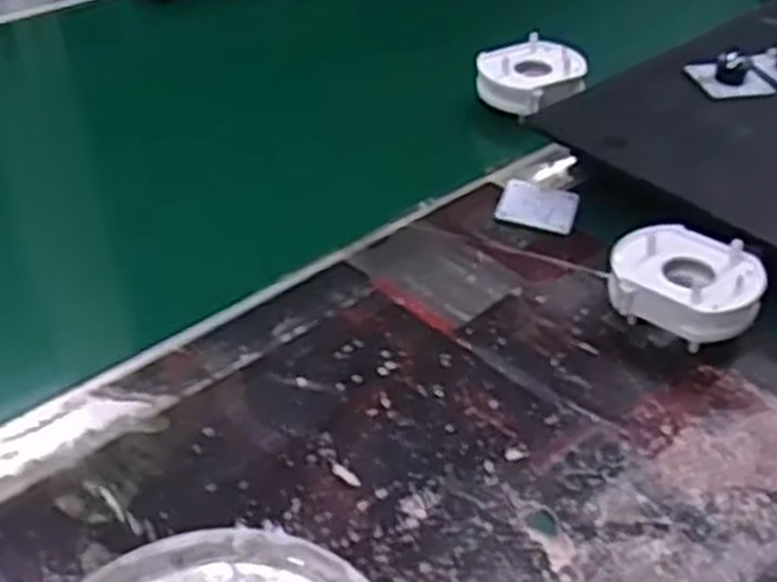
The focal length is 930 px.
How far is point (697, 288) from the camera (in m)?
0.44
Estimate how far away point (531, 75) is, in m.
0.62
